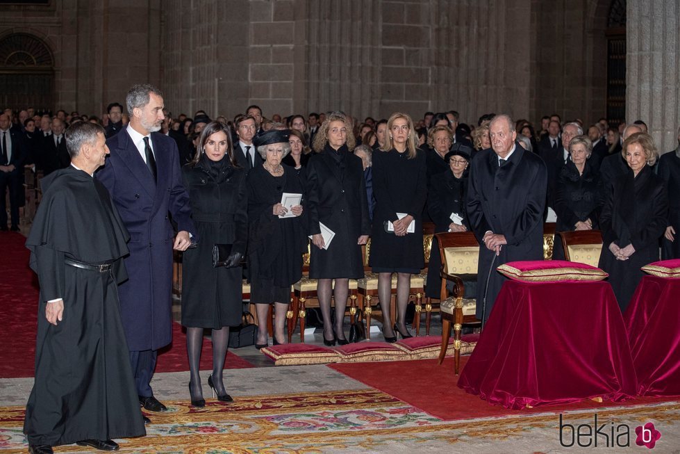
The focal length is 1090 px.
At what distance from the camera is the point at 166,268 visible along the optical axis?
20.8ft

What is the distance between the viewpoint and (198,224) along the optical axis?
6.68 meters

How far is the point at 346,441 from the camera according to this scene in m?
5.92

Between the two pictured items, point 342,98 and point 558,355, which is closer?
point 558,355

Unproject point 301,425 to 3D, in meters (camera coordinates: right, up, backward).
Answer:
(-0.22, -1.14, -6.23)

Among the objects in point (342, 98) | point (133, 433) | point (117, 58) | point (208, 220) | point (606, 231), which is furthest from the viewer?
point (117, 58)

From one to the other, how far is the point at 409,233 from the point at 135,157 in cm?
303

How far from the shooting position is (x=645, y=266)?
23.9 ft

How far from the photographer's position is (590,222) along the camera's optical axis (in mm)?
9547

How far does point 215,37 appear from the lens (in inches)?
666

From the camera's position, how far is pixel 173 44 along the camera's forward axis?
19.3 metres

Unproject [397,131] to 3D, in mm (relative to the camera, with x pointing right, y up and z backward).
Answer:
(459, 763, -8672)

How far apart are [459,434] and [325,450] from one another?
2.65ft

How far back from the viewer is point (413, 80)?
17.4 metres

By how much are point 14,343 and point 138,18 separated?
60.7ft

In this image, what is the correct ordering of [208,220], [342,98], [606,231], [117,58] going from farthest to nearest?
[117,58], [342,98], [606,231], [208,220]

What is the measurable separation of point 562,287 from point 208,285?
2.17 m

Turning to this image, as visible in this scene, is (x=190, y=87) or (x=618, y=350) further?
(x=190, y=87)

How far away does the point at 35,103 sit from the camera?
29375 mm

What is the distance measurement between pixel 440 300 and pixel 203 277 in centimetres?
276

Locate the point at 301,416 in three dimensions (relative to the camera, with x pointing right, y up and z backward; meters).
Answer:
(-0.23, -1.12, -6.44)

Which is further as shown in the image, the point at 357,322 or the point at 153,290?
the point at 357,322

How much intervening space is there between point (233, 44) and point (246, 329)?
29.6 feet
